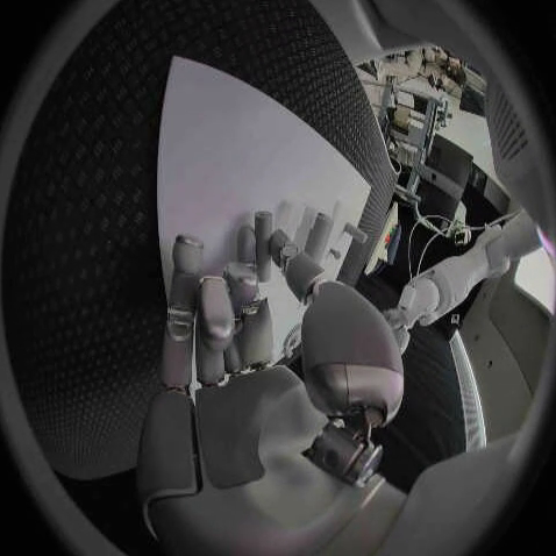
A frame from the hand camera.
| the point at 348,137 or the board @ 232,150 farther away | point at 348,137 |
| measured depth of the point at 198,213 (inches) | 3.8 |
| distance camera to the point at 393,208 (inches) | 40.6 |
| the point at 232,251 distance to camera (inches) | 5.3 |
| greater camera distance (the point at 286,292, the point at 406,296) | point at 406,296 |
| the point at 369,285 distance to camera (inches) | 80.3 |
